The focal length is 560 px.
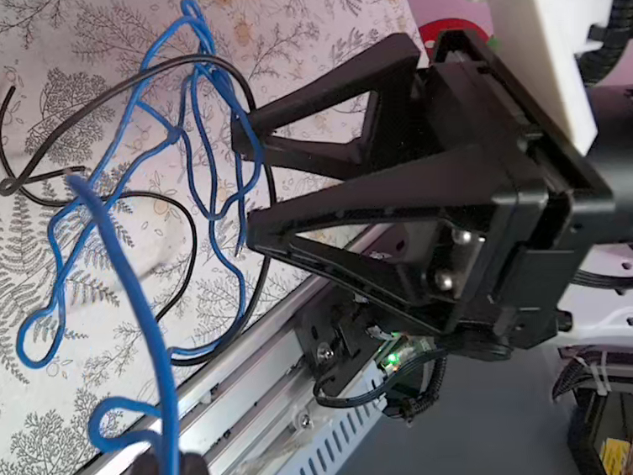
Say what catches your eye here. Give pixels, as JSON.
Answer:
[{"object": "blue cable", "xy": [146, 321]}]

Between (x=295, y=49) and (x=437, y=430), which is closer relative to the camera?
(x=295, y=49)

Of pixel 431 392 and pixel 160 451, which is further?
pixel 431 392

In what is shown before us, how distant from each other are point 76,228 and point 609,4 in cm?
28.2

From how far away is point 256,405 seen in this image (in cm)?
44.3

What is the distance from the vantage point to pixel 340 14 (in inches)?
22.22

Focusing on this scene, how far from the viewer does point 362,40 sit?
587mm

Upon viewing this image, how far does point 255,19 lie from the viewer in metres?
0.474

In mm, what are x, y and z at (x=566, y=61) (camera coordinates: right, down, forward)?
(72, -50, 188)

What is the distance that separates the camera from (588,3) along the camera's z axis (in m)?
0.180

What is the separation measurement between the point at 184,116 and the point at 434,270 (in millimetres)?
253

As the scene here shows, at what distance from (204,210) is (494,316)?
239 mm

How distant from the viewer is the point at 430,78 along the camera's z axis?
0.231 m

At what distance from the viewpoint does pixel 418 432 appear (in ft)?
1.885

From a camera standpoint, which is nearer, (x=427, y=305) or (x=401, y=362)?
(x=427, y=305)

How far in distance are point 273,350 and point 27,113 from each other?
24.8 centimetres

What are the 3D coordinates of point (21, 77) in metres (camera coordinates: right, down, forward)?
(-0.181, -0.091, 0.310)

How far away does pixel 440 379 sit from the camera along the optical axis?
58.9cm
